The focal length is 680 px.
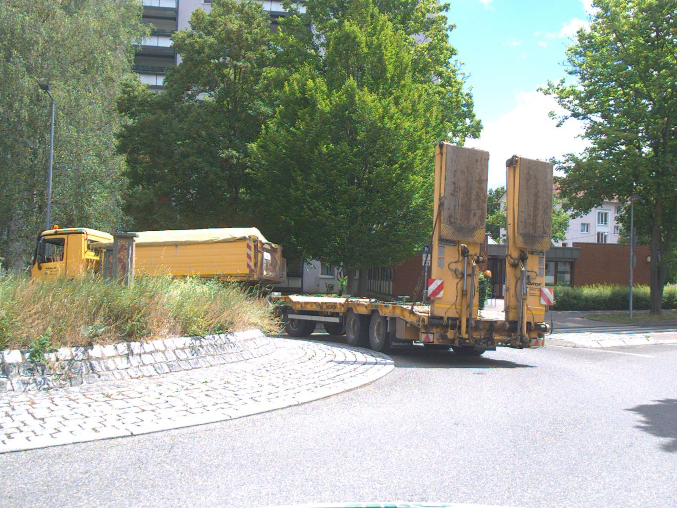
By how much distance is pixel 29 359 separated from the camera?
7207 mm

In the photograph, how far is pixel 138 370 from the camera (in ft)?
26.4

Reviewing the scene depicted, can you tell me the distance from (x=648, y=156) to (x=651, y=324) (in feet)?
29.0

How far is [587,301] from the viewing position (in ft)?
117

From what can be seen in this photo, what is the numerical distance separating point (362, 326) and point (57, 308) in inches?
289

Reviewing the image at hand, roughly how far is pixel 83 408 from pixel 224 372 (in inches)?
96.2

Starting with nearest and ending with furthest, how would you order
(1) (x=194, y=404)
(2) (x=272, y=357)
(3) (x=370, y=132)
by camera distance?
1. (1) (x=194, y=404)
2. (2) (x=272, y=357)
3. (3) (x=370, y=132)

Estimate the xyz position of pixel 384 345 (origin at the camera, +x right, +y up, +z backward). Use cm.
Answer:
(86, -163, -1280)

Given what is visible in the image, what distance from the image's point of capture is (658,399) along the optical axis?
8603mm

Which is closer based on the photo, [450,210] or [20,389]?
[20,389]

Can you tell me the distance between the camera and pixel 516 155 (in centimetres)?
1180

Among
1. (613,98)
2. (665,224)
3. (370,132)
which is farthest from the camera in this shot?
(613,98)

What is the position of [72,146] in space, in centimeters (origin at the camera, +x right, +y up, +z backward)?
(-1147, 444, -2986)

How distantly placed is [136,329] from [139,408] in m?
2.15

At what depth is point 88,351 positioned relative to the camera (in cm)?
779

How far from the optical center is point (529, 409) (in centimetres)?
768

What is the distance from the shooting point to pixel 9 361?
718 cm

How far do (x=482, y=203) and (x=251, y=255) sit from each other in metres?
10.3

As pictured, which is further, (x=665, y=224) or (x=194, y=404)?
(x=665, y=224)

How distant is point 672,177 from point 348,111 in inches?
569

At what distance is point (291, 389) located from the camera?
7825 mm

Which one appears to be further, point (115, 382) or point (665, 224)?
point (665, 224)

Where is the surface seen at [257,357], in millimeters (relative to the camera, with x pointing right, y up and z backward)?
(-1216, -1488, -10355)
